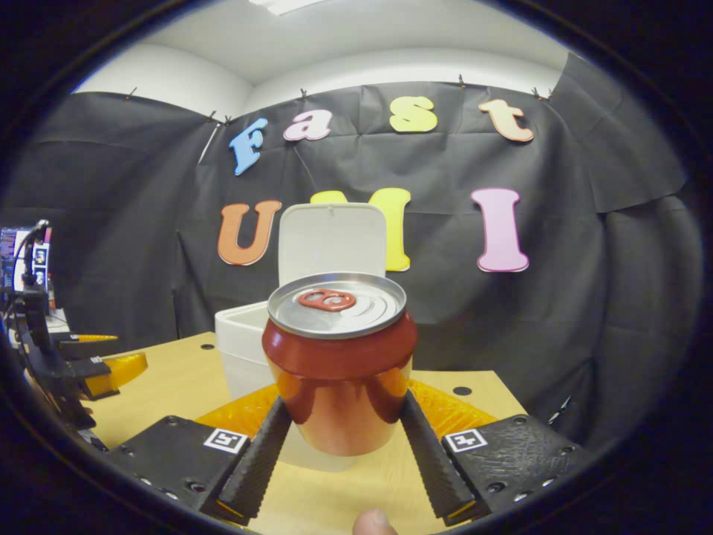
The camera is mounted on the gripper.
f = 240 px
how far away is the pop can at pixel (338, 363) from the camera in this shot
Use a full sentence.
The camera sees the pop can at pixel (338, 363) at a depth of 3.0 in.

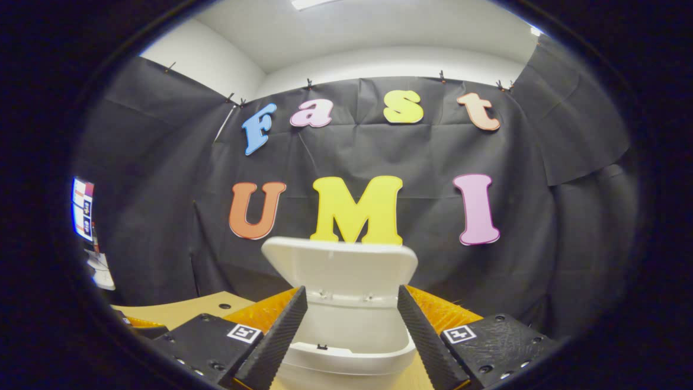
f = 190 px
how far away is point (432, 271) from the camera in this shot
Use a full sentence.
The camera sees point (432, 271) at a depth of 22.7 in.

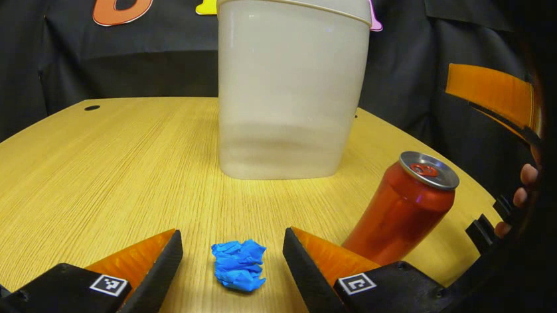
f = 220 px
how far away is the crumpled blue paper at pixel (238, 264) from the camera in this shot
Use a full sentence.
The camera sees the crumpled blue paper at pixel (238, 264) at a depth of 5.6 in.

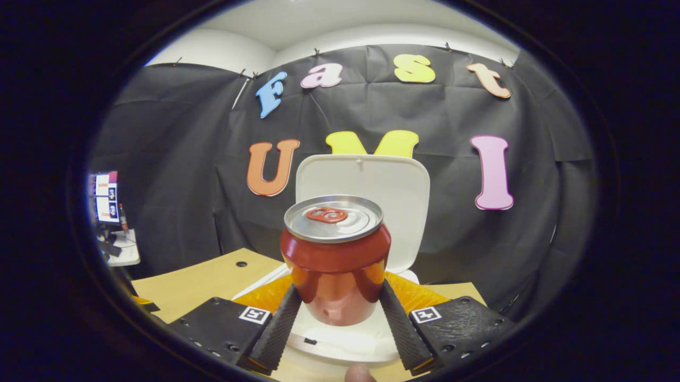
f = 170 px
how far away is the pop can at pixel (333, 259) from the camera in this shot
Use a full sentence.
The camera sees the pop can at pixel (333, 259) at a depth of 3.0 in.

